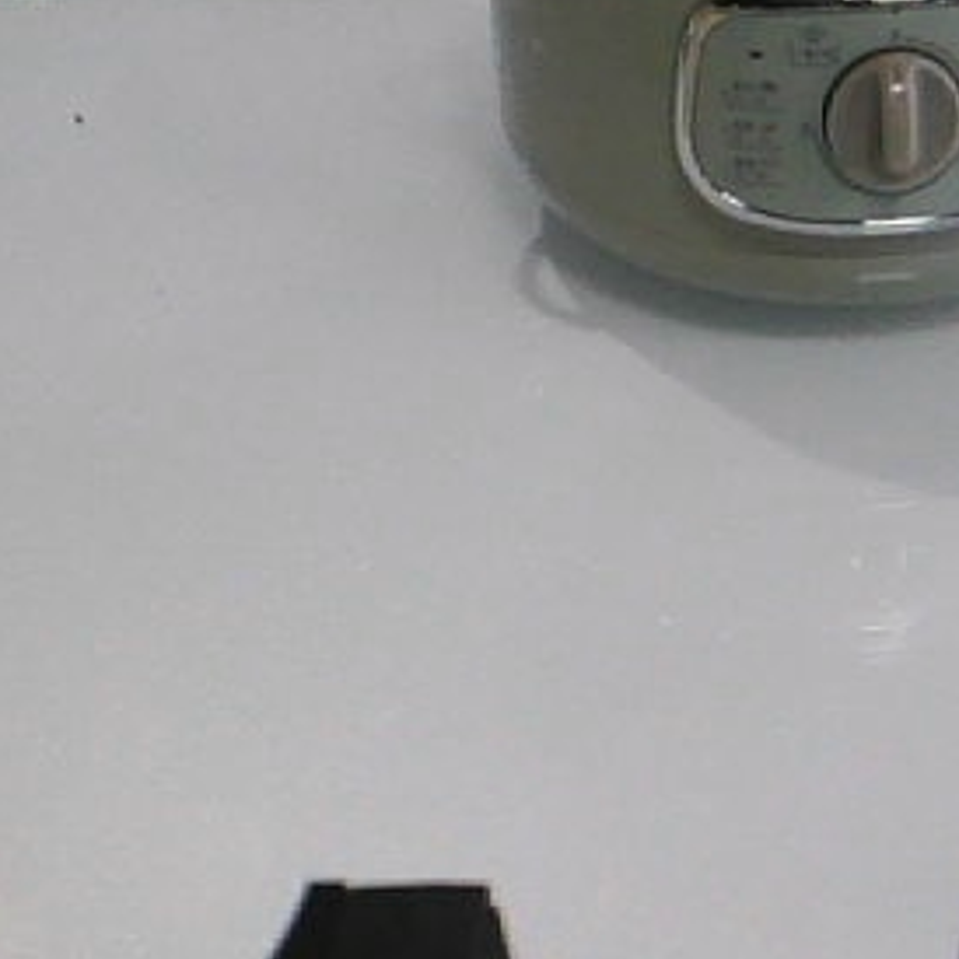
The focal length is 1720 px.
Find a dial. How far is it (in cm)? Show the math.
Pixel: (894, 124)
Endpoints: (896, 47), (896, 190)
Size in the image = 190 - 47 = 143 px
Physical size ~ 4.0 cm
Depth = focal length * physical size / size in the image = 1720 * 4.0 / 143 = 48.1 cm
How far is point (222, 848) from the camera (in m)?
0.408
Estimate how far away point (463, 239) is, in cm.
61.3
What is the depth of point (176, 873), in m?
0.403
